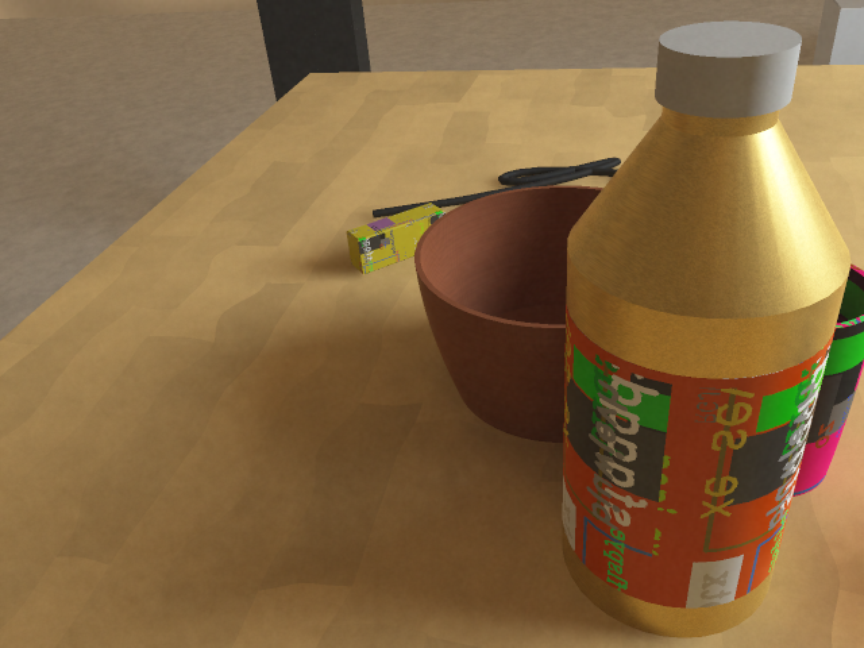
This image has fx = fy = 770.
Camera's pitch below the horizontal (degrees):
34
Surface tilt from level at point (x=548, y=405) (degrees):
77
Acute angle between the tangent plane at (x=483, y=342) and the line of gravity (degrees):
6
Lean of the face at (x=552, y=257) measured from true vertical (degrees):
12
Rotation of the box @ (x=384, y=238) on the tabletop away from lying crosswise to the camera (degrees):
31
